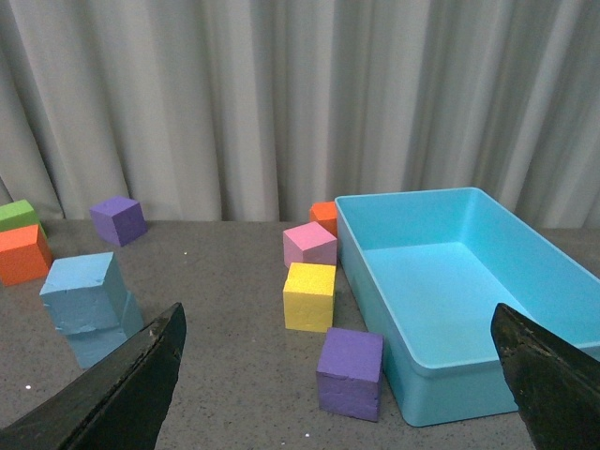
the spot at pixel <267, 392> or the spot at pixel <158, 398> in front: the spot at pixel <158, 398>
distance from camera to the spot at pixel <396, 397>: 14.9 inches
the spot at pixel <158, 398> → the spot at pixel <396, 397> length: 13.7 inches
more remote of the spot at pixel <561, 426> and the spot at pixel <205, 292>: the spot at pixel <205, 292>
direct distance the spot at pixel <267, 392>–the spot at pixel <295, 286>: 4.7 inches
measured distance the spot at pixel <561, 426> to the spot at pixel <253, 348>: 15.8 inches
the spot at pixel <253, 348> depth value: 17.6 inches
